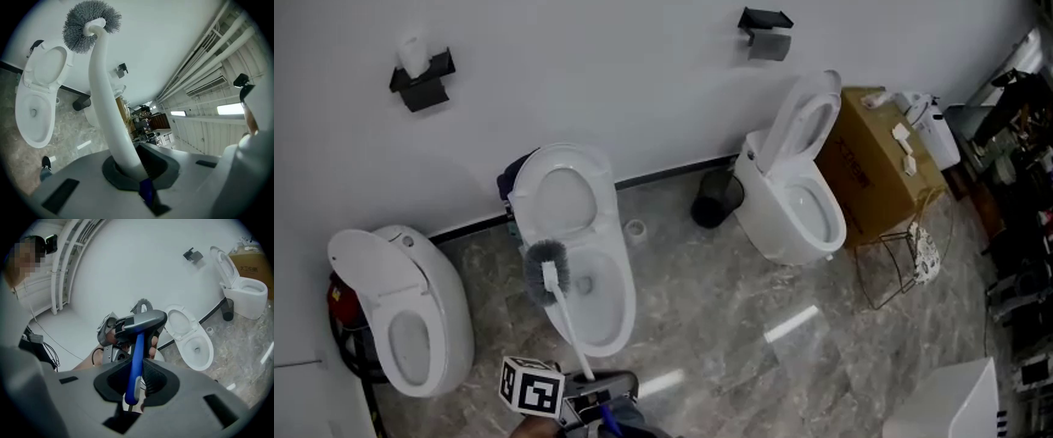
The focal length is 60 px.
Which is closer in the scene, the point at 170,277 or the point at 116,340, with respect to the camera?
the point at 116,340

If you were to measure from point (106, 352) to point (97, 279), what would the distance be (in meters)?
1.276

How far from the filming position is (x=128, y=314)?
43.24 inches

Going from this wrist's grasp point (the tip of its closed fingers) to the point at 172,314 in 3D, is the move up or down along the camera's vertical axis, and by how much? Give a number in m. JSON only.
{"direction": "up", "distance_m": 0.208}

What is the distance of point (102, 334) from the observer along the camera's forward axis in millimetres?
137

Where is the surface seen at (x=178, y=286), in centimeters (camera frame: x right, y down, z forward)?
(58.9, -57.8, 74.6)

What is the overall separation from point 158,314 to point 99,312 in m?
1.346

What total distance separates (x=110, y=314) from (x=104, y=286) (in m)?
1.098

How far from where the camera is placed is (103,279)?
33.50 inches

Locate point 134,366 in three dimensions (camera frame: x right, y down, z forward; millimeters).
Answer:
(-4, 61, 90)

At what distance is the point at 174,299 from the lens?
0.854m

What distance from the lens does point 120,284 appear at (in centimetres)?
86.3

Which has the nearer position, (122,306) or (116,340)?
(116,340)

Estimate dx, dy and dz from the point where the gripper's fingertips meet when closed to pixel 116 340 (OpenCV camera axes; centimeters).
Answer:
(-4.1, -2.2, 3.7)

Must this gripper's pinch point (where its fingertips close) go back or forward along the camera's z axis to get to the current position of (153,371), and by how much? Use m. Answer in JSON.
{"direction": "back", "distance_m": 0.035}

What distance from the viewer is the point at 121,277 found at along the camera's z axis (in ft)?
2.674

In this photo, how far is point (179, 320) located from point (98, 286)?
1.365 meters

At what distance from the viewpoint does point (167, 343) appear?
1.324 metres

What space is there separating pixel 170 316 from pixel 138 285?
623 mm

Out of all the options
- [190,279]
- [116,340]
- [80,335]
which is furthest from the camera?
[80,335]

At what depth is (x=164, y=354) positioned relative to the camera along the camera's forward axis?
129.0 centimetres

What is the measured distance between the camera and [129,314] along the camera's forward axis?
1.098 metres

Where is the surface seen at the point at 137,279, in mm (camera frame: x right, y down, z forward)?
(6, -687, 801)

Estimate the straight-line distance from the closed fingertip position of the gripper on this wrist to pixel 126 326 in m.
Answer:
0.059

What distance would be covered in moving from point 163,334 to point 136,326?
1246 millimetres

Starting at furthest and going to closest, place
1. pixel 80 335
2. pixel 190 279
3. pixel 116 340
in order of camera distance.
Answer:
pixel 80 335 > pixel 190 279 > pixel 116 340

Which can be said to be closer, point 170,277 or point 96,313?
point 170,277
